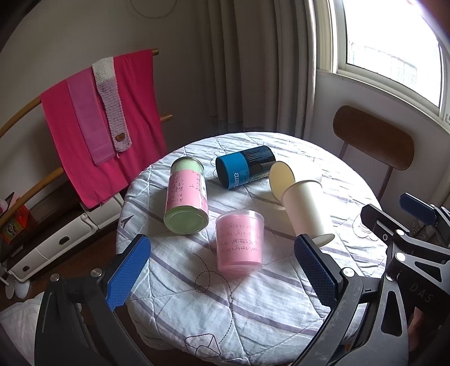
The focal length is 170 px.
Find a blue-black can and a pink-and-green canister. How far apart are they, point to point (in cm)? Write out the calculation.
Blue-black can: pixel (245, 166), depth ≈ 31.1 cm
Pink-and-green canister: pixel (187, 197), depth ≈ 24.2 cm
Offset across the image ≈ 10.4 cm
Depth offset = 31.1 - 24.2 = 6.9 cm
Total distance = √(offset across the image² + depth offset²) = √(10.4² + 6.9²) = 12.5 cm
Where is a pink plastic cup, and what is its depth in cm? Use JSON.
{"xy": [240, 242], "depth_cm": 19.0}
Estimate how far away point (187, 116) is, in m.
1.36
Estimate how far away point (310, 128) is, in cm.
81.1
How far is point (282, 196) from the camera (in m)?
0.26
